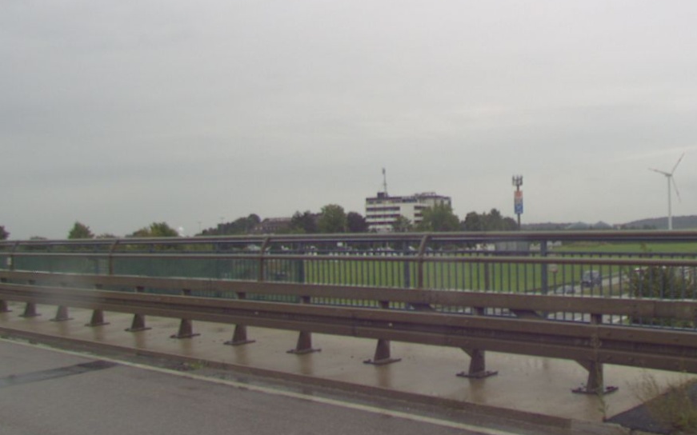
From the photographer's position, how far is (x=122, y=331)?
42.0 feet

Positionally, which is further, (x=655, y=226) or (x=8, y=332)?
(x=8, y=332)

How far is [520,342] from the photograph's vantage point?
22.9 ft

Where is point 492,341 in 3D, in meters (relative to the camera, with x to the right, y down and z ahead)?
(1.33, 1.11, 7.18)

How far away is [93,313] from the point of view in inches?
537

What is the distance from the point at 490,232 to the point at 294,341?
11.7 ft

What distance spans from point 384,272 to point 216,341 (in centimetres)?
286

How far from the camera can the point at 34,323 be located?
1476cm

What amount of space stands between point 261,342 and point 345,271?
2880 millimetres

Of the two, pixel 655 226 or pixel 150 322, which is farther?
pixel 150 322

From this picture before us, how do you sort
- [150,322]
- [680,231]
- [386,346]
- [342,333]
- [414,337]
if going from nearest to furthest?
1. [680,231]
2. [414,337]
3. [342,333]
4. [386,346]
5. [150,322]

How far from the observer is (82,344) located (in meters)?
11.9

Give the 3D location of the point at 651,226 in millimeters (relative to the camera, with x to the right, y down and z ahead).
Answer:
(2583, 79, 6550)

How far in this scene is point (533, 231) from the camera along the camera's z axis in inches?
292

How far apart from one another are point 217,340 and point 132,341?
121 centimetres

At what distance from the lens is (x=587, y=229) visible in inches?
275

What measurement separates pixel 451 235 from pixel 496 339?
139 cm

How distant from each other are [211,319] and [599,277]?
4.99 meters

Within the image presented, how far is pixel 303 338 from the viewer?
1073cm

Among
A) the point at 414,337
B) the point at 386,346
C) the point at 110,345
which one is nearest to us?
the point at 414,337

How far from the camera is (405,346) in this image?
9.40 metres

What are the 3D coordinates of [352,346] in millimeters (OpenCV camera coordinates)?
(79, 1532, 9768)

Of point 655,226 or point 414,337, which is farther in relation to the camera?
point 414,337
